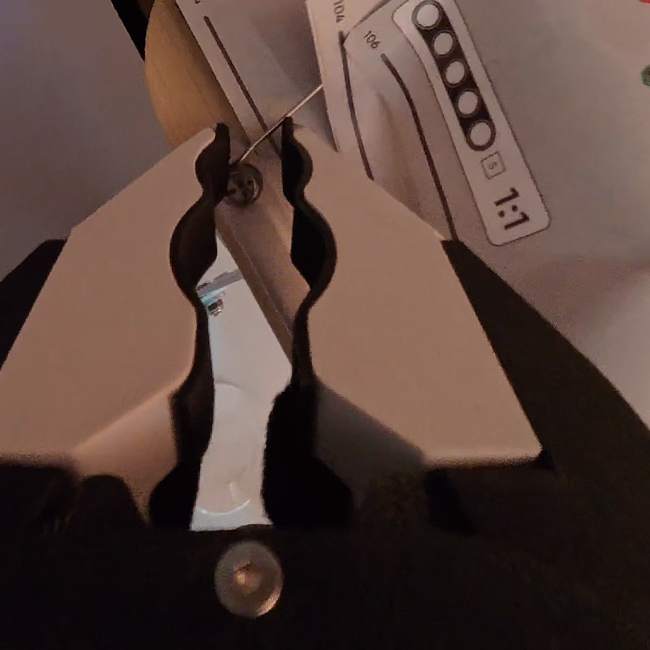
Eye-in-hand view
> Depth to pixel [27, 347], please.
Approximately 7.4 cm.
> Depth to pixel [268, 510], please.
Approximately 32.1 cm.
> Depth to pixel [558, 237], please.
Approximately 11.1 cm.
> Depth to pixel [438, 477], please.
Approximately 7.0 cm.
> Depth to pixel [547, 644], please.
Approximately 5.6 cm.
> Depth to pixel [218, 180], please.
Approximately 12.0 cm.
